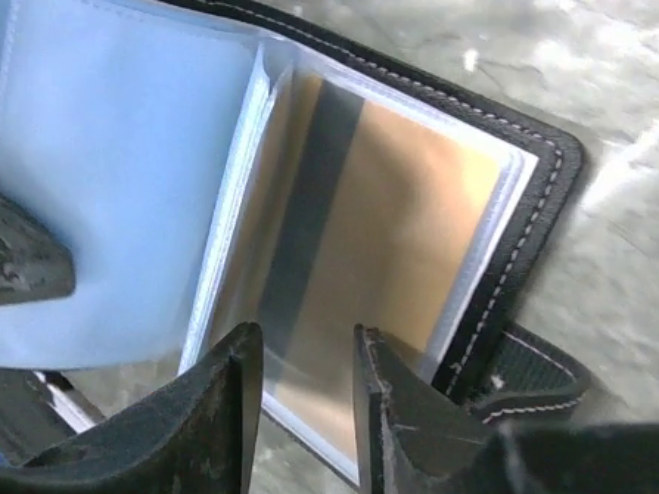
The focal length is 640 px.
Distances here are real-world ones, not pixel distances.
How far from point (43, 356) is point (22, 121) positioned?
0.059 meters

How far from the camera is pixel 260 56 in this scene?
141 millimetres

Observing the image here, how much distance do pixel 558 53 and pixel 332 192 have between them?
58 mm

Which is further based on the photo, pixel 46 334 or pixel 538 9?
pixel 46 334

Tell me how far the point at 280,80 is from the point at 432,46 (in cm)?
3.4

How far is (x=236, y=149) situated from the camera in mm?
145

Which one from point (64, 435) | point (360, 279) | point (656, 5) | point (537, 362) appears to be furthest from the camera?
point (64, 435)

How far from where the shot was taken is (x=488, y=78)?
0.435 ft

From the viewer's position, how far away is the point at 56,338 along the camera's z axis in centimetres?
15.7

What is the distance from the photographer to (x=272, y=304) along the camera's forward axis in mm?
173

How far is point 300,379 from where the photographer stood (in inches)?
6.78

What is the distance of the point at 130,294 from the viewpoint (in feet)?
0.511

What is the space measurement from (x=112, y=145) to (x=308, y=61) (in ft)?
0.161

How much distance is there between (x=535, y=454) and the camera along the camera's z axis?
33mm

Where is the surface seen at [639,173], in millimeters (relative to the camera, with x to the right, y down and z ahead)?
(58, -14, 119)

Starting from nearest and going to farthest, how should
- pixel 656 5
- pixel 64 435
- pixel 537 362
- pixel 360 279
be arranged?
pixel 656 5
pixel 537 362
pixel 360 279
pixel 64 435

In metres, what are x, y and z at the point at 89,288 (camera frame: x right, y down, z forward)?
(-0.057, 0.010, 0.152)

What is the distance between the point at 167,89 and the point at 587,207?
0.089m

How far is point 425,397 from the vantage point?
9.9 centimetres

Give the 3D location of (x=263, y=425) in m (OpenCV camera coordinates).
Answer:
(-0.020, 0.053, 0.189)

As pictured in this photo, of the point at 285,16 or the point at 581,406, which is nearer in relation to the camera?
the point at 581,406

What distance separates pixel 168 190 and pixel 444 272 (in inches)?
2.53

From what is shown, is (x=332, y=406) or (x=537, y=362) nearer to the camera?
(x=537, y=362)
